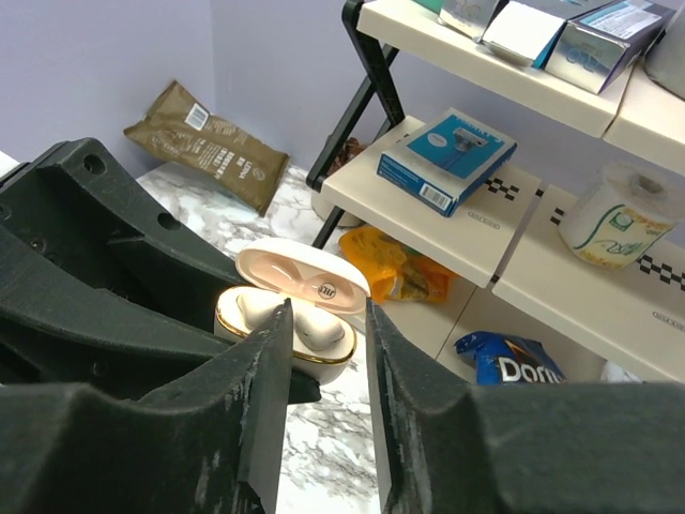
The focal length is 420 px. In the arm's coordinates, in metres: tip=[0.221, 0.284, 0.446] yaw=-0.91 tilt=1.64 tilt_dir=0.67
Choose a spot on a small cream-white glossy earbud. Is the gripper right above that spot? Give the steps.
Small cream-white glossy earbud: pixel (319, 329)
Where the gripper would land: (326, 321)
Gap right in the image ≈ -0.002 m
Gap up in the image ≈ -0.003 m
Image right, in the arm's axes = (cos(yaw), sin(yaw)) = (cos(-0.91), sin(-0.91)) = (0.614, -0.790)
Image up, in the arm's axes = (-sin(yaw), cos(yaw)) = (0.790, 0.614)
Move = gap right × image right + gap up × image up = -0.002 × (0.614, -0.790) + (-0.003) × (0.790, 0.614) = (-0.004, 0.000) m
Target = tip + move = (0.221, 0.284) + (-0.004, 0.000) = (0.217, 0.284) m
Distance to move = √((-0.004)² + 0.000²) = 0.004 m
Lined up (within 0.02 m)? 0.004 < 0.02, so yes
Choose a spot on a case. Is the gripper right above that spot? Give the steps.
Case: pixel (307, 275)
Where the gripper would land: (326, 321)
Gap right in the image ≈ -0.009 m
Gap up in the image ≈ 0.017 m
Image right, in the arm's axes = (cos(yaw), sin(yaw)) = (cos(-0.91), sin(-0.91)) = (0.614, -0.790)
Image up, in the arm's axes = (-sin(yaw), cos(yaw)) = (0.790, 0.614)
Move = gap right × image right + gap up × image up = -0.009 × (0.614, -0.790) + 0.017 × (0.790, 0.614) = (0.008, 0.018) m
Target = tip + move = (0.221, 0.284) + (0.008, 0.018) = (0.229, 0.302) m
Distance to move = √(0.008² + 0.018²) = 0.01970 m
Lined up (within 0.02 m)? 0.01970 < 0.02, so yes
